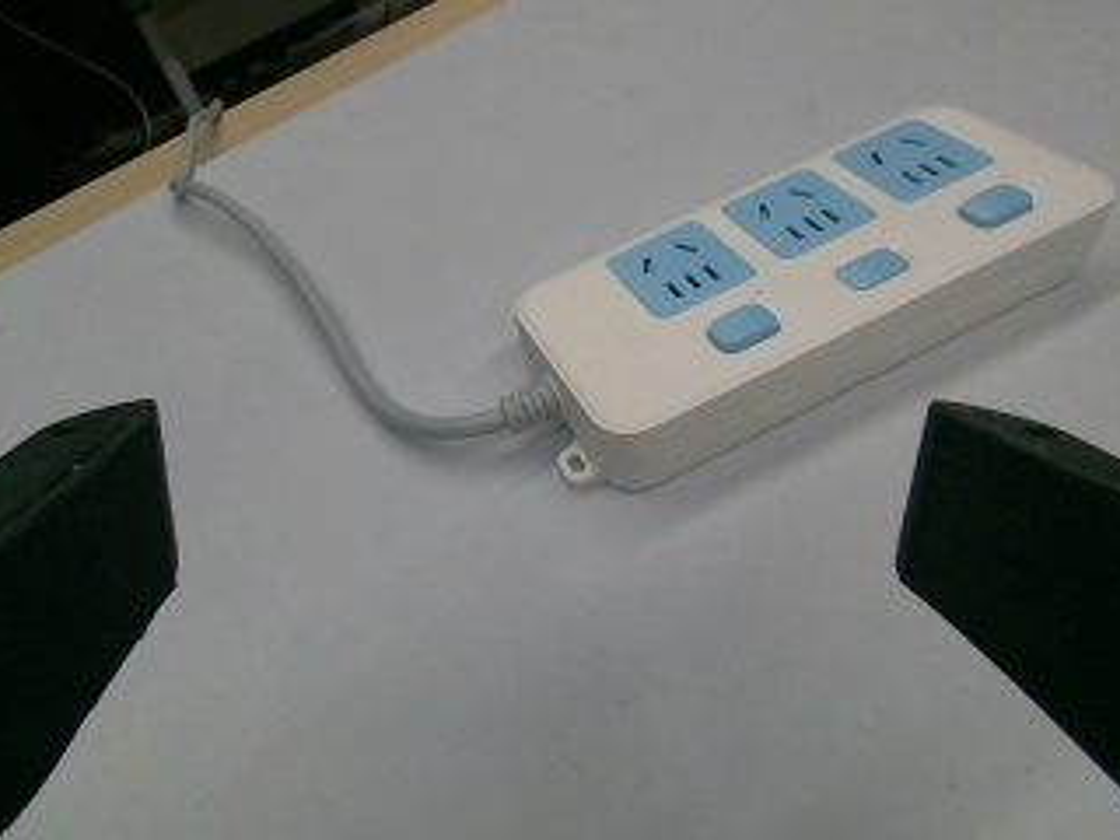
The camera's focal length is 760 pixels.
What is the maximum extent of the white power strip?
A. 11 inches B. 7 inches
B
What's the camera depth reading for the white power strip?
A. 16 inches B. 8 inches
B
